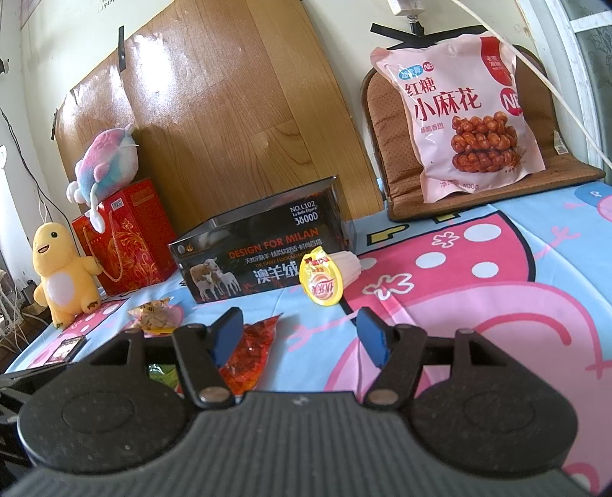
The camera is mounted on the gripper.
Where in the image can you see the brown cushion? (386, 126)
